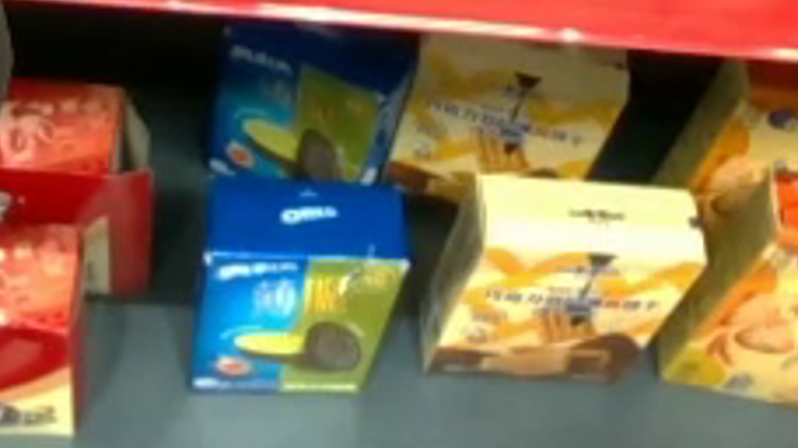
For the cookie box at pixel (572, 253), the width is 12 centimeters.
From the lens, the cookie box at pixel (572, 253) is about 52 centimeters away.
